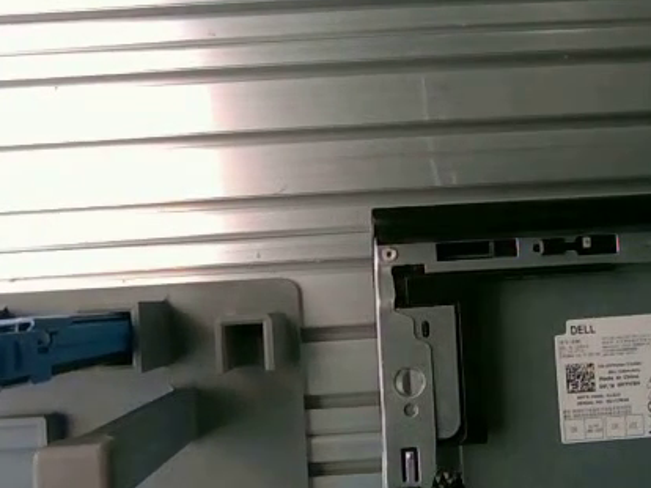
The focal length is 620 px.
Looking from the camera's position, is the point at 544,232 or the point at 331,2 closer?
the point at 544,232

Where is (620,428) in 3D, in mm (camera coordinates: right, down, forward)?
(102, 64, 203)

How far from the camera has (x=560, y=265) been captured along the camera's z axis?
19.9 centimetres

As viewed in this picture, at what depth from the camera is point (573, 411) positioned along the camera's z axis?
0.204m

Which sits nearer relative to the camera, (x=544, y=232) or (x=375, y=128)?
(x=544, y=232)

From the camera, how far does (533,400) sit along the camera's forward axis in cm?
20.5

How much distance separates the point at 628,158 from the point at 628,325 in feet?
0.633

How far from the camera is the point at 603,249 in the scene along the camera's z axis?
7.79 inches

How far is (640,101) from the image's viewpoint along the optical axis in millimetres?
364

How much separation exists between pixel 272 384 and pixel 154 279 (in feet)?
0.310

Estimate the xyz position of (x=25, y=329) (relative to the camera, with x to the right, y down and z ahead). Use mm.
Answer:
(-114, 33, 247)

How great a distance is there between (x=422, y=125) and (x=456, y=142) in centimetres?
2.3

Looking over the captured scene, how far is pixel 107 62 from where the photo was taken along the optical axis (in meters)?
0.392

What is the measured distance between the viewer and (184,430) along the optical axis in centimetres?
34.7

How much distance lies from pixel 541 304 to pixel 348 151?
0.638 feet

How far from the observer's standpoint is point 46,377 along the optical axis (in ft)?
0.834

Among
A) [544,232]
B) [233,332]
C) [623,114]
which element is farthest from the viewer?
[623,114]
